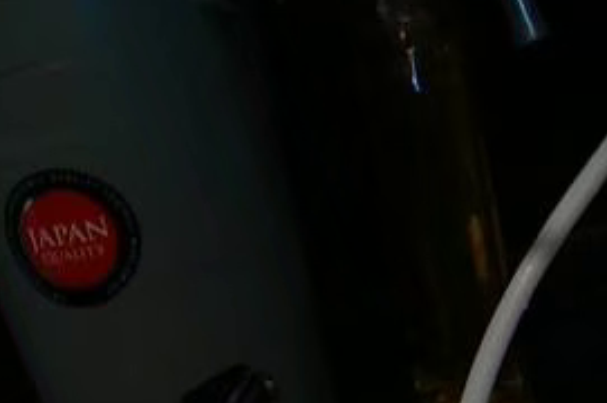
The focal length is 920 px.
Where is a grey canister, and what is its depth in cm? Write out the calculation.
Position in the image: (137, 254)
Edges: (12, 329), (292, 216)
Apparent span = √((292 - 12)² + (329 - 216)²) = 302 px
True span ≈ 10.5 cm
Distance from the camera = focal length × true span / apparent span = 920 × 10.5 / 302 = 32.0 cm
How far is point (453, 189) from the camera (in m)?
0.409
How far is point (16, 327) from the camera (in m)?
0.316
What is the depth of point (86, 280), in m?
0.297
